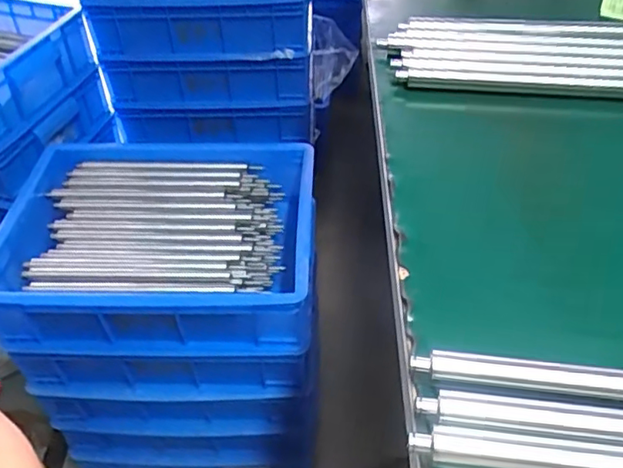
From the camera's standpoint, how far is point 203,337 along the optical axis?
71.5cm

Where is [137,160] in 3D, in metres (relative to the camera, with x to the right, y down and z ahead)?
(-0.257, -0.109, 0.854)

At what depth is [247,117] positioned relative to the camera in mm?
1131

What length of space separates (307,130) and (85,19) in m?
0.465

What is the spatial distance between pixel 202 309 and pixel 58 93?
1.612 ft

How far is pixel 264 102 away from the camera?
3.591ft

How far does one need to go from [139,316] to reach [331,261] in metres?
0.811

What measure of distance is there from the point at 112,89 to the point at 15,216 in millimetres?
367

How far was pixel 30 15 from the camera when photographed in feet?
3.072

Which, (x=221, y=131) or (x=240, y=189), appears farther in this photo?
(x=221, y=131)

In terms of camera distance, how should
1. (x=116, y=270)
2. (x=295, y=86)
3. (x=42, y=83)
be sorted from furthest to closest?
(x=295, y=86) > (x=42, y=83) > (x=116, y=270)

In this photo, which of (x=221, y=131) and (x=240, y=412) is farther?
(x=221, y=131)

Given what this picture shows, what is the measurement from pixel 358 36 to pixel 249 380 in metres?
1.179

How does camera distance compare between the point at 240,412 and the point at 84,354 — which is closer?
the point at 84,354

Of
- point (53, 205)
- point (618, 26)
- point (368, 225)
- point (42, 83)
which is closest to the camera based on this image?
point (618, 26)

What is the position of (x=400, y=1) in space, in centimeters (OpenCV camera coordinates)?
(13.4, -35.1, 87.2)

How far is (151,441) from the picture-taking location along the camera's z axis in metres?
0.892

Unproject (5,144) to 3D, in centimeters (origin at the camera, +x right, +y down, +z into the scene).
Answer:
(-45.0, -13.2, 85.0)

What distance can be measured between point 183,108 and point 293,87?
0.690 ft

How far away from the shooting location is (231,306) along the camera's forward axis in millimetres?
659

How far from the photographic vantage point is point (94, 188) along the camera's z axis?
0.816 m

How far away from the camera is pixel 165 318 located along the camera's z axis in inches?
27.56

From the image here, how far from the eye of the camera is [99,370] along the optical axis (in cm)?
76.7
